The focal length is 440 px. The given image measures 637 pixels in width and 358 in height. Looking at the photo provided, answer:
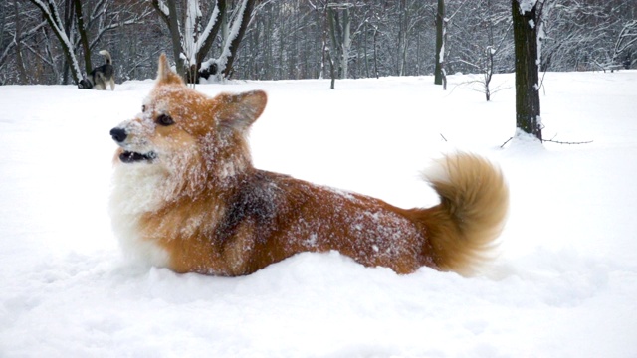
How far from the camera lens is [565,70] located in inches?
1174

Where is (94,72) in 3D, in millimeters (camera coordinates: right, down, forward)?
(-8567, -4084, 16922)

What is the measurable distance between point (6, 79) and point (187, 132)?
116 ft

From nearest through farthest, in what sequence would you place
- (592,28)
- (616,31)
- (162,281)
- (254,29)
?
1. (162,281)
2. (592,28)
3. (616,31)
4. (254,29)

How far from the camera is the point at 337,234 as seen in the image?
2463 millimetres

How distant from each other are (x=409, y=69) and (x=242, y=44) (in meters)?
16.8

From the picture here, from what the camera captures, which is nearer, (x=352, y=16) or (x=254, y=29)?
(x=352, y=16)

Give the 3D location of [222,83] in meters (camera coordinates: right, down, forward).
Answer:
(-3.34, -3.34, 15.40)

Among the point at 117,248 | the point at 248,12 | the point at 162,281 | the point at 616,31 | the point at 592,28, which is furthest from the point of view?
the point at 616,31

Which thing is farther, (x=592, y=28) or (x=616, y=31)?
(x=616, y=31)

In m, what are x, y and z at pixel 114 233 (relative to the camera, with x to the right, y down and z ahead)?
(-1.21, 0.32, 2.64)

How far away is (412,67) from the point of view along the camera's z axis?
44281mm

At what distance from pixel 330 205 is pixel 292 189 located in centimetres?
26

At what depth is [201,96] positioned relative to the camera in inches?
107

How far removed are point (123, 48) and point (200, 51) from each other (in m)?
24.2

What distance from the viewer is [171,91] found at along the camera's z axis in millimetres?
2691

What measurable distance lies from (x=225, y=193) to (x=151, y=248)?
524mm

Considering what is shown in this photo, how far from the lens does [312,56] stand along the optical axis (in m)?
45.9

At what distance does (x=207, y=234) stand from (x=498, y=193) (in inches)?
67.9

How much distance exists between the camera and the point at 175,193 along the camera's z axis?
2.54m

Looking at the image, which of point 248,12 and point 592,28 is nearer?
point 248,12

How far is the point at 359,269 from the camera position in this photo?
2.31m

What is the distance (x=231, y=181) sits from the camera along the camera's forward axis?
8.54ft
